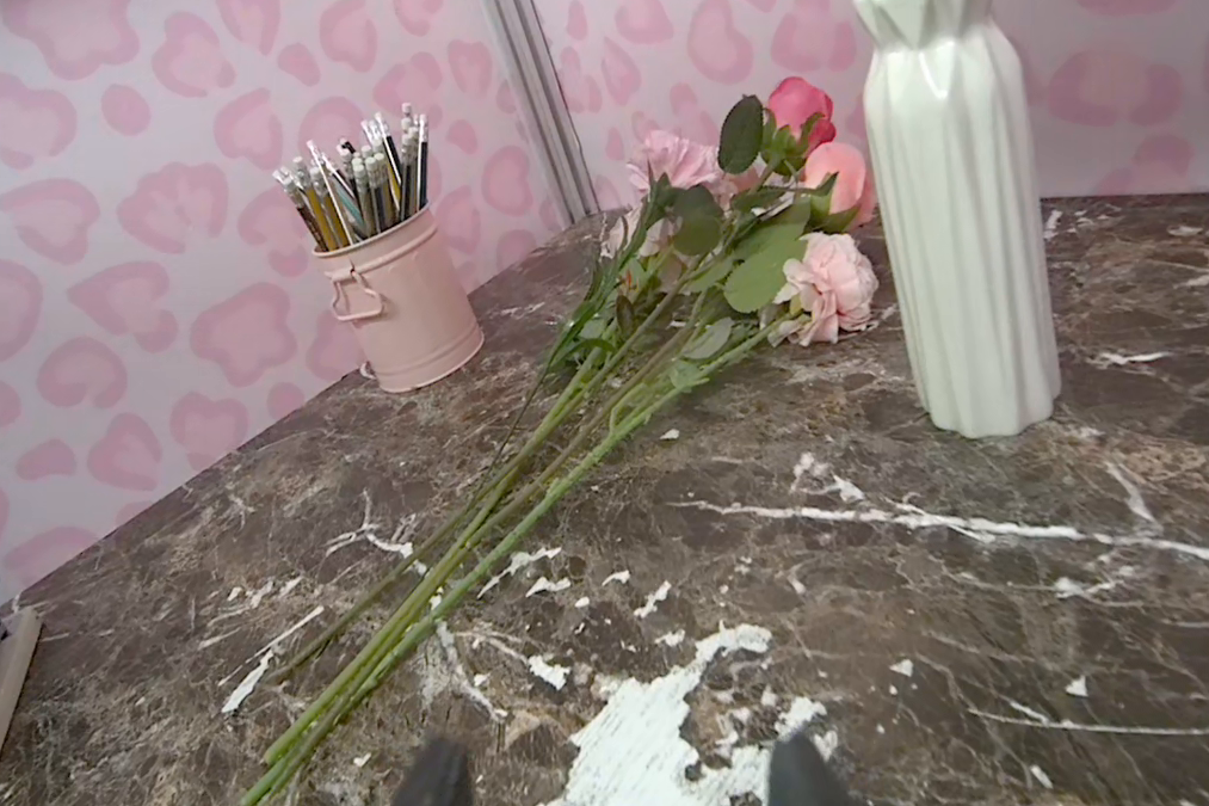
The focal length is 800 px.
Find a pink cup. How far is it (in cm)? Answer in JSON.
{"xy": [400, 299], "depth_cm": 59.2}
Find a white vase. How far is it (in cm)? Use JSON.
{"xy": [949, 129], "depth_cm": 29.6}
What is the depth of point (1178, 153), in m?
0.505
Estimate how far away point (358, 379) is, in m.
0.675
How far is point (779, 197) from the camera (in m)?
0.538
